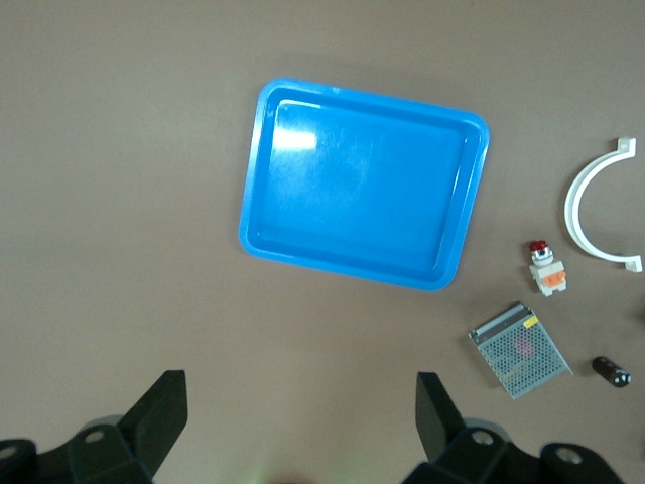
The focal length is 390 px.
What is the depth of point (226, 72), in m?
0.578
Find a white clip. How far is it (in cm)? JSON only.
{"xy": [626, 151], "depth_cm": 55.2}
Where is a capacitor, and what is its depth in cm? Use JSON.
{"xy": [617, 375], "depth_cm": 57.9}
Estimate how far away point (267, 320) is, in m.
0.649
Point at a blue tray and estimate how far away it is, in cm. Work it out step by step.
Position in the image: (364, 180)
Edges: (249, 163), (472, 205)
Apparent size = √((472 − 249)² + (205 − 163)²) = 227 px
Physical size ≈ 33.1 cm
Distance from the camera = focal length × physical size / apparent size = 390 × 33.1 / 227 = 56.9 cm
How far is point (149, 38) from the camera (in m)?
0.574
